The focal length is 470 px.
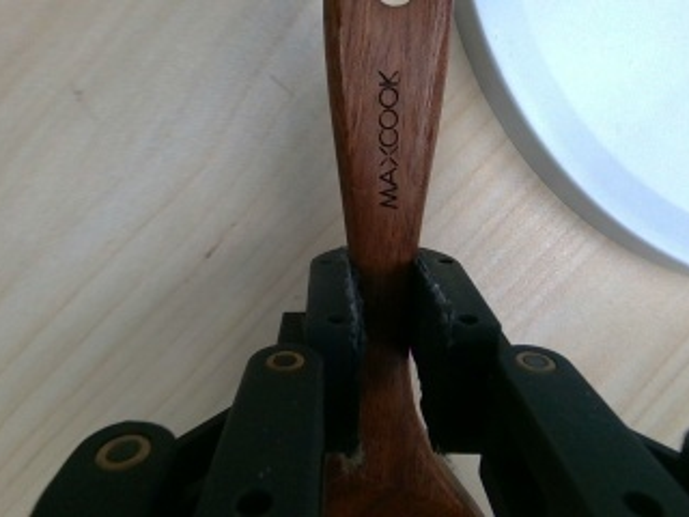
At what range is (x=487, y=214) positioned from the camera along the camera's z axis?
12.9 cm

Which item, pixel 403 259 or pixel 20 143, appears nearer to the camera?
pixel 403 259

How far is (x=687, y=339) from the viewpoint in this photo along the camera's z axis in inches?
5.39

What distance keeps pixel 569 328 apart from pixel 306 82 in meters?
0.101

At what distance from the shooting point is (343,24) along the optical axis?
0.078 m

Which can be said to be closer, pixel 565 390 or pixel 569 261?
pixel 565 390

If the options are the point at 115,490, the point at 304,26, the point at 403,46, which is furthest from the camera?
the point at 304,26

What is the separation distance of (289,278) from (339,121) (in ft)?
0.188

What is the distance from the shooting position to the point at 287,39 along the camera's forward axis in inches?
4.76

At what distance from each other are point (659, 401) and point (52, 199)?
183 millimetres

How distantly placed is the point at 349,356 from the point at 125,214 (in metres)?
0.084

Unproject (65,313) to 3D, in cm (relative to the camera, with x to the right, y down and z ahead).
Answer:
(-7.8, 1.5, 12.8)

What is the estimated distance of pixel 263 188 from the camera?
0.413ft

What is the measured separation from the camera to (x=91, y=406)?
13.1 cm

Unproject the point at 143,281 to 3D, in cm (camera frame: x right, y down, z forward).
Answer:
(-5.6, 0.6, 12.8)

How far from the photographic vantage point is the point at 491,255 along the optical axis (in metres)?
0.131

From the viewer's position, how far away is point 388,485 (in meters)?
0.095

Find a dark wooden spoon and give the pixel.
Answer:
(384, 141)
